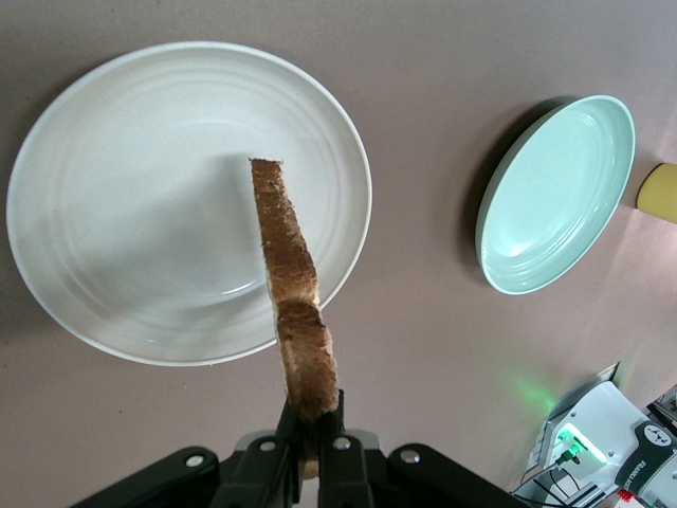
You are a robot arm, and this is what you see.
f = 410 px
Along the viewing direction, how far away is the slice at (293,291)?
The slice at (293,291) lies at roughly 13.5 cm from the camera.
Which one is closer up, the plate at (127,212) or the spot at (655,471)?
Looking at the plate at (127,212) and the spot at (655,471), what sits nearer the lens is the plate at (127,212).
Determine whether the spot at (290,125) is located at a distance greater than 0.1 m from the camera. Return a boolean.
True
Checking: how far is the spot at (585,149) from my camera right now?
The camera is separated from the spot at (585,149) by 39.1 cm.
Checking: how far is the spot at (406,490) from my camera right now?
The spot at (406,490) has a depth from the camera of 10.3 cm.
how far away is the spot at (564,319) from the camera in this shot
The depth of the spot at (564,319) is 56.8 cm.
